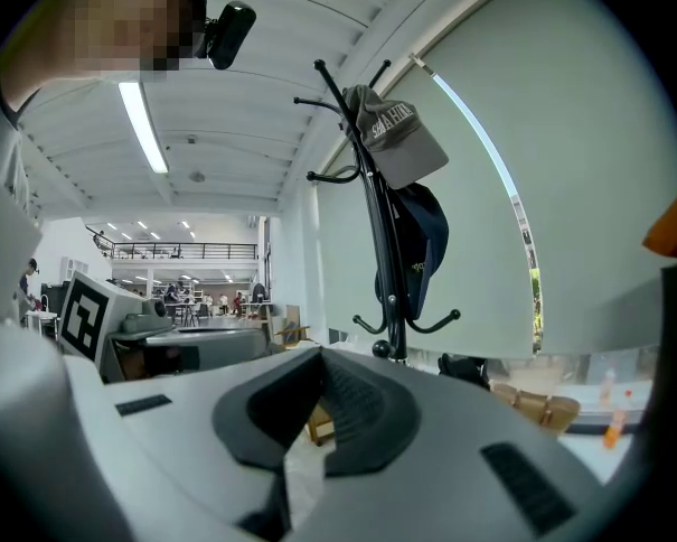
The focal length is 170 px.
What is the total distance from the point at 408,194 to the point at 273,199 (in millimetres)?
3136

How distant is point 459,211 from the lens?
2.269 feet

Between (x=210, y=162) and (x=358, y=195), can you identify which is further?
(x=210, y=162)

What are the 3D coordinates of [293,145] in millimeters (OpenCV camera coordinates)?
(-539, -1574, 1769)

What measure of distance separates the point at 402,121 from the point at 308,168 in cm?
208.1

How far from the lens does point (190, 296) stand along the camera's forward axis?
2.984 m

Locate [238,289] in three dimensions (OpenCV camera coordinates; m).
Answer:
(-2.209, 0.419, 3.394)

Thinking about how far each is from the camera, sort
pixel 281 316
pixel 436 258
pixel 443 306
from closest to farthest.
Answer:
pixel 436 258, pixel 443 306, pixel 281 316

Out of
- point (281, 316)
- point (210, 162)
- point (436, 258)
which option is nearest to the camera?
point (436, 258)

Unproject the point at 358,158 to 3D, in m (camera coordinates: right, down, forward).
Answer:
(0.048, -0.253, 0.339)

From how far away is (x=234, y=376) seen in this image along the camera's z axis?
62mm

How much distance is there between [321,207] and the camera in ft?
6.419

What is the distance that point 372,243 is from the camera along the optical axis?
1226mm

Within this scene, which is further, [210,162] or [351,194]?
[210,162]

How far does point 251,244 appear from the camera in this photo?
3.441m

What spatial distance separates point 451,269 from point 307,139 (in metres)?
1.936

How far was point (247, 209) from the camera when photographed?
263.7 cm

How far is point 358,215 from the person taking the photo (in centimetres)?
135.6

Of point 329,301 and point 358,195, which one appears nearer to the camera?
point 358,195

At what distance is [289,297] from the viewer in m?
2.408

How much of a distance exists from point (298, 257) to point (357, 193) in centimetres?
110.8

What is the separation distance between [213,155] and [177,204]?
1216 millimetres

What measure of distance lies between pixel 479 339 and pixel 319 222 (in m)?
1.871
